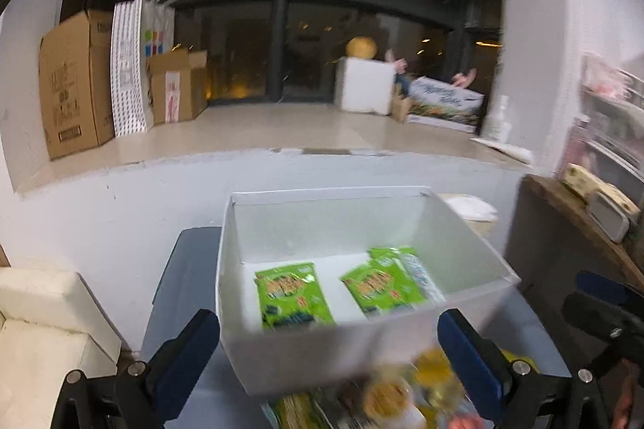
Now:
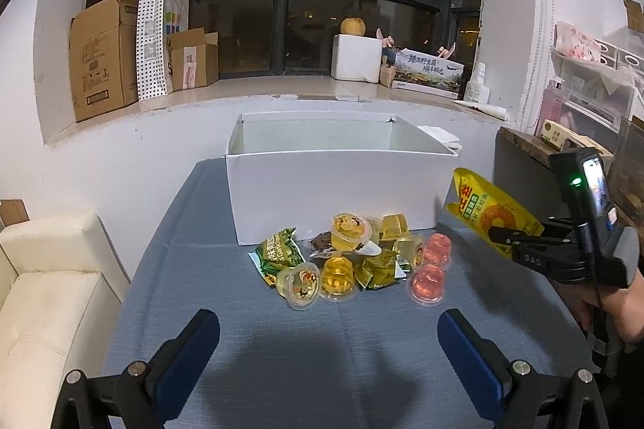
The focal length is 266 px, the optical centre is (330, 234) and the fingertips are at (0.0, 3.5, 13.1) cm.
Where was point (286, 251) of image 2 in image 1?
[311, 426]
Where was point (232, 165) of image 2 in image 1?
[231, 349]
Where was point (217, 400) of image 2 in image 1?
out of view
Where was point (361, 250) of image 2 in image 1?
[400, 423]
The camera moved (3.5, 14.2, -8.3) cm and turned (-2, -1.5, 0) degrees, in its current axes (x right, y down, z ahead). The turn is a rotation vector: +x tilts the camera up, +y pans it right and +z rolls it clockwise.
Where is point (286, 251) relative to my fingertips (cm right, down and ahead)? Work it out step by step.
Same point in image 1: (311, 426)
Lens distortion: too large to triangulate
Depth ≈ 27.7 cm
Right of the camera = (x - centre x) × depth / focal length = (286 - 330) × 27.7 / 266 = -4.6 cm
Down from the camera = (y - centre y) × depth / focal length = (251 - 234) × 27.7 / 266 = 1.8 cm
From the fingertips = (right, down, depth) - fingertips = (-4.6, 1.8, 27.7) - (0.0, 3.5, 13.1) = (-4.6, -1.7, 14.6) cm
Between the fingers? no
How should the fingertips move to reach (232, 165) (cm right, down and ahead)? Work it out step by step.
Same point in image 1: (231, 349)
Lens distortion: too large to triangulate
Depth ≈ 25.3 cm
Right of the camera ≈ -10.1 cm
Down from the camera ≈ -7.1 cm
From the fingertips = (right, down, depth) - fingertips = (-10.1, -7.1, 25.3) - (0.0, 3.5, 13.1) = (-10.1, -10.6, 12.2) cm
Between the fingers? no
